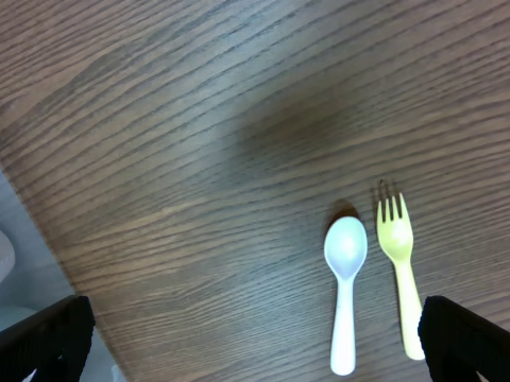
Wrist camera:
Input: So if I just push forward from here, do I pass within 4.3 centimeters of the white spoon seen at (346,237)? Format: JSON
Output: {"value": false}
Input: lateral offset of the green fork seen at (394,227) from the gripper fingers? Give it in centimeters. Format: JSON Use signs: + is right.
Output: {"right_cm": 10.7}
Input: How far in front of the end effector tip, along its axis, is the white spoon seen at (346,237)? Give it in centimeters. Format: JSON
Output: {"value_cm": 14.9}
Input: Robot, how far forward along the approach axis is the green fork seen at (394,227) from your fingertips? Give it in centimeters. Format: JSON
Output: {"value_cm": 15.1}
